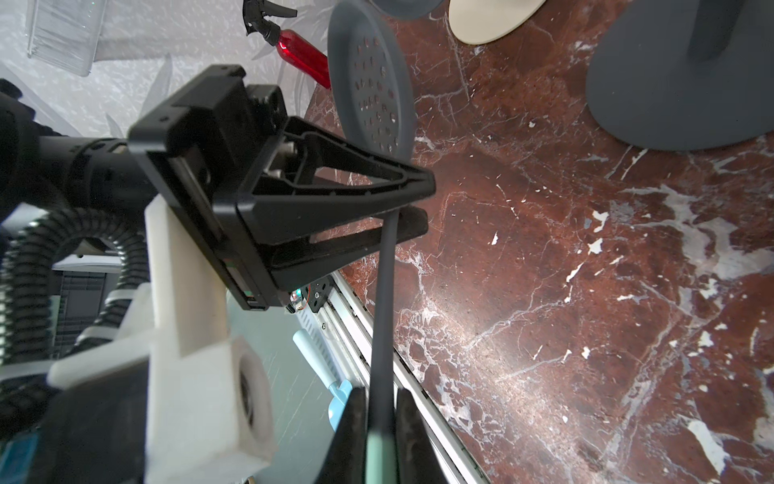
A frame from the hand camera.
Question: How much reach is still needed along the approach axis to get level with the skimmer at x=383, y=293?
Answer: 2.5 centimetres

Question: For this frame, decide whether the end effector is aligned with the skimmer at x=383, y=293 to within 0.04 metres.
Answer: yes

